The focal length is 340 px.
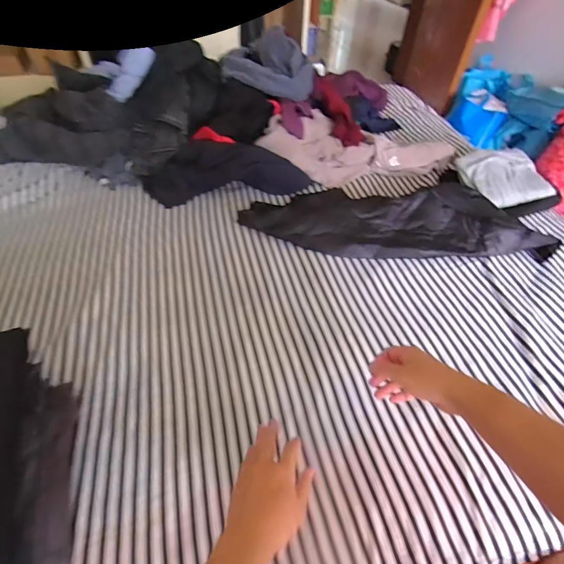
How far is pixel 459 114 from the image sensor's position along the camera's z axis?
1790 millimetres

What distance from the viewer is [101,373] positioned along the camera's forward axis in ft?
2.037

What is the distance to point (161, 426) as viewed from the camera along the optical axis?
54.9cm

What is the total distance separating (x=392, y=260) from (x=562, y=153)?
47.83 inches

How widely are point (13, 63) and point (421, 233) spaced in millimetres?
2009

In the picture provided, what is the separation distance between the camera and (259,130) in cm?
88.3

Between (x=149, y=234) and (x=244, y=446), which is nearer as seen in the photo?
(x=244, y=446)

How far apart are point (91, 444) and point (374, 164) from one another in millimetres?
962

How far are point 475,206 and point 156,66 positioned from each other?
86.9cm

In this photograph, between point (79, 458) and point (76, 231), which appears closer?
point (79, 458)

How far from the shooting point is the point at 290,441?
0.518 m

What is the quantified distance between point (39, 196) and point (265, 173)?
2.058 ft

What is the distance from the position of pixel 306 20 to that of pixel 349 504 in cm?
193.8

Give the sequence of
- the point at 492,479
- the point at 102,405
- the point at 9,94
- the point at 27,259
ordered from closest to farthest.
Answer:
the point at 492,479, the point at 102,405, the point at 27,259, the point at 9,94

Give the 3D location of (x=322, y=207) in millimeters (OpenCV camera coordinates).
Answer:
(108, -201, 906)

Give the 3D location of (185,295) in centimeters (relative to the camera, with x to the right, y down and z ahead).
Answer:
(-21.1, 3.0, 73.8)

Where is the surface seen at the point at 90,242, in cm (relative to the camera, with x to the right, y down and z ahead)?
(-48.3, -9.9, 85.0)

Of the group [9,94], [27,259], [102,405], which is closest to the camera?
[102,405]

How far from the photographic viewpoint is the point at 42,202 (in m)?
0.922

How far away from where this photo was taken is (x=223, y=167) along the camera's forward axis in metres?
0.865

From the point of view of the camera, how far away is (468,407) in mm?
396

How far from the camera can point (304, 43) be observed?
1.666 metres
